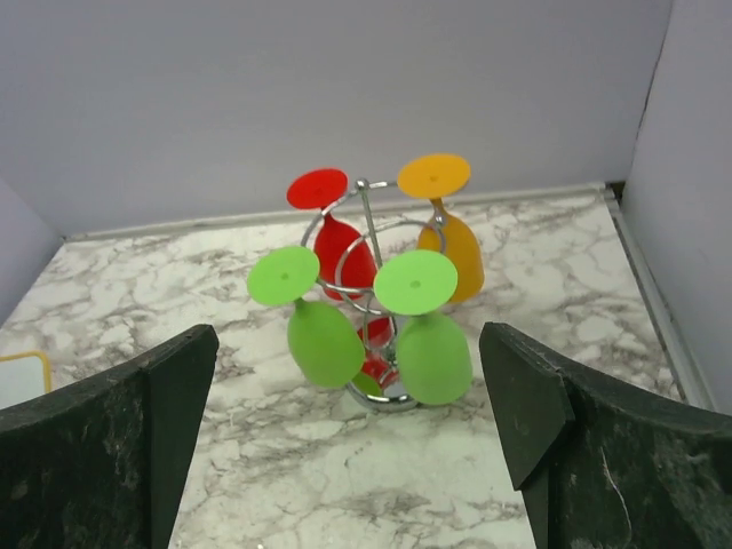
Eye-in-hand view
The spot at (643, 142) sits 0.704 m from the camera.
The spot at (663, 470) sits 0.061 m from the camera.
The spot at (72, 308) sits 0.836 m from the camera.
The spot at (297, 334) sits 0.489 m from the camera.
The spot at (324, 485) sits 0.539 m from the camera.
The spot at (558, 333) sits 0.611 m from the camera.
